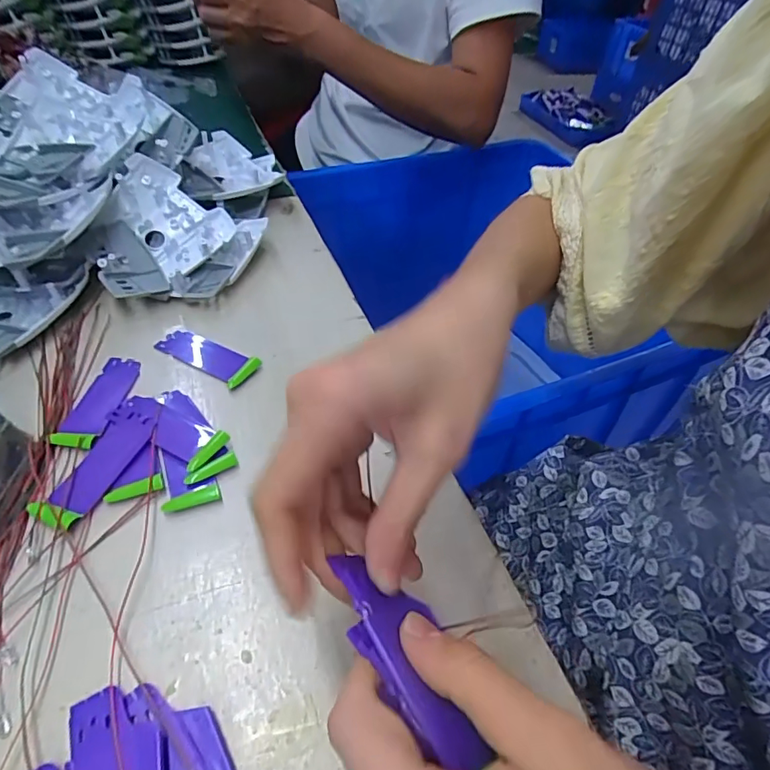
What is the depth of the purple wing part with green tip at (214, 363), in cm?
36.4
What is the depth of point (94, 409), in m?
0.33
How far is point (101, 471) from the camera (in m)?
0.29
